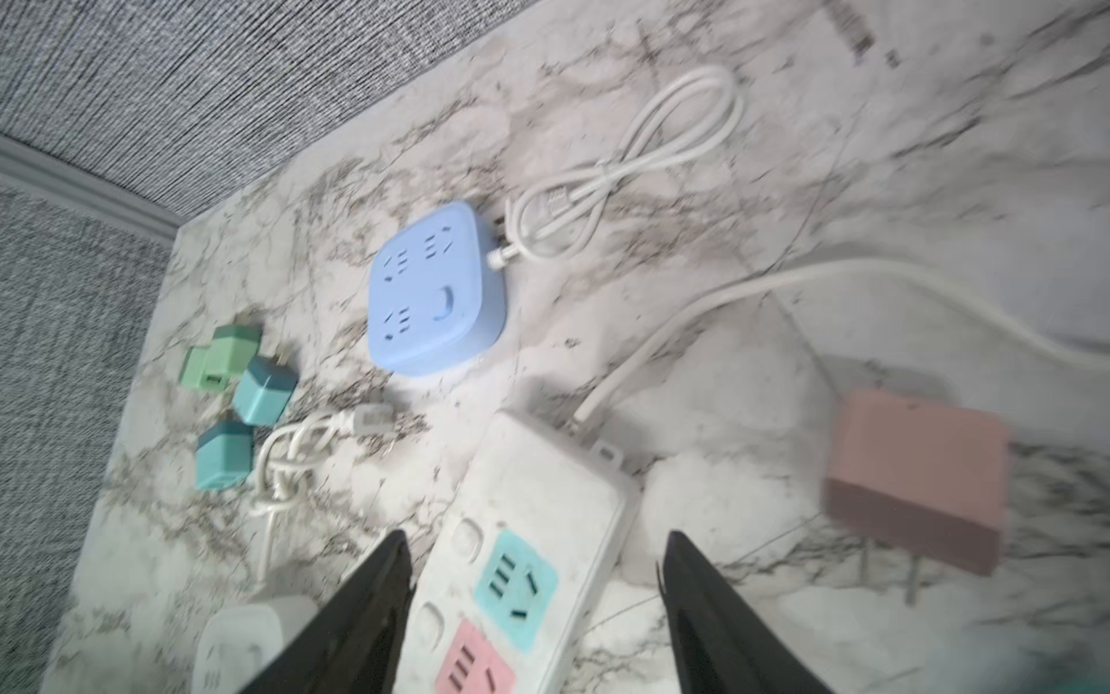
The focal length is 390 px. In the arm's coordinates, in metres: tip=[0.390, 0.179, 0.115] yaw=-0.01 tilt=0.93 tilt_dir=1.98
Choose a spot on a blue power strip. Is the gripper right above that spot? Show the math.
Blue power strip: at (437, 292)
Going straight down, the gripper lands at: (650, 528)
Offset right in the image: about -0.112 m
Offset up in the image: about 0.122 m
Image right, in the arm's axes = (cos(yaw), sin(yaw)) = (cos(-0.01), sin(-0.01)) = (1.000, -0.010)
Image up, in the arm's axes = (-sin(yaw), cos(yaw)) = (0.010, 1.000)
Move = offset right * image right + offset up * image up = -0.112 * (1.000, -0.010) + 0.122 * (0.010, 1.000) = (-0.111, 0.123) m
Target = tip + move = (0.390, 0.179) + (-0.111, 0.123) = (0.279, 0.302) m
Distance to move = sqrt((-0.111)^2 + 0.123^2) = 0.166 m
Lined up (within 0.02 m)? 0.166 >= 0.02, so no
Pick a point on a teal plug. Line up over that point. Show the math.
Teal plug: at (263, 391)
Going straight down, the gripper lands at: (650, 528)
Offset right in the image: about -0.313 m
Offset up in the image: about 0.086 m
Image right, in the arm's axes = (cos(yaw), sin(yaw)) = (cos(-0.01), sin(-0.01)) = (1.000, -0.010)
Image up, in the arm's axes = (-sin(yaw), cos(yaw)) = (0.010, 1.000)
Move = offset right * image right + offset up * image up = -0.313 * (1.000, -0.010) + 0.086 * (0.010, 1.000) = (-0.312, 0.089) m
Target = tip + move = (0.390, 0.179) + (-0.312, 0.089) = (0.078, 0.268) m
Distance to move = sqrt((-0.312)^2 + 0.089^2) = 0.324 m
Lined up already (within 0.02 m)? 0.324 >= 0.02, so no
